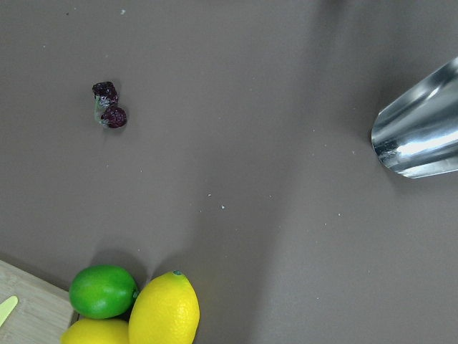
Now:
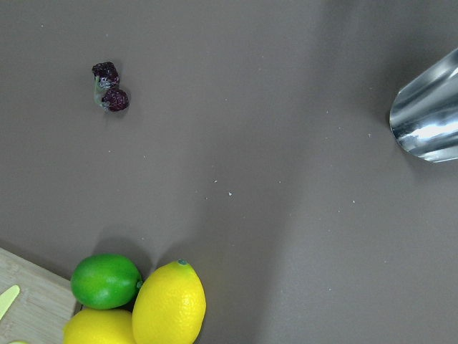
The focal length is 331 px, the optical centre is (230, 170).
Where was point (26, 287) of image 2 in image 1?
[24, 298]
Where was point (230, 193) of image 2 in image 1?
[222, 206]
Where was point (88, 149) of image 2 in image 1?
[87, 164]
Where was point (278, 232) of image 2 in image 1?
[268, 243]
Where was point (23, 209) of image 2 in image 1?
[23, 221]
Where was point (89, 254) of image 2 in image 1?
[87, 265]
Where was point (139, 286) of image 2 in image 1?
[135, 296]
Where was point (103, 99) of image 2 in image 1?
[102, 117]
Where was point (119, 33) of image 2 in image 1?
[118, 54]
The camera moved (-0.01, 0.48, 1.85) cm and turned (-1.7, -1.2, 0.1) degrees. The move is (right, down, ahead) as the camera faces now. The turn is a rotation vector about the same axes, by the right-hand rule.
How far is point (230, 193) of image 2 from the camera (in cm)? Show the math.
Same point in image 1: (222, 206)
Lens distortion: small
Corrected for the turn = (222, 206) rotated by (1.7, 1.2, -0.1) degrees = (229, 196)
Shift in y = 196 - 193 = 3 px, too small to triangulate
Depth ~ 33.2 cm
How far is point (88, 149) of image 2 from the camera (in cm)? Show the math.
Same point in image 1: (87, 164)
Lens distortion: small
Corrected for the turn = (87, 164) rotated by (1.7, 1.2, -0.1) degrees = (95, 155)
Shift in x = 95 - 88 = 7 px, too small to triangulate
Depth ~ 36.4 cm
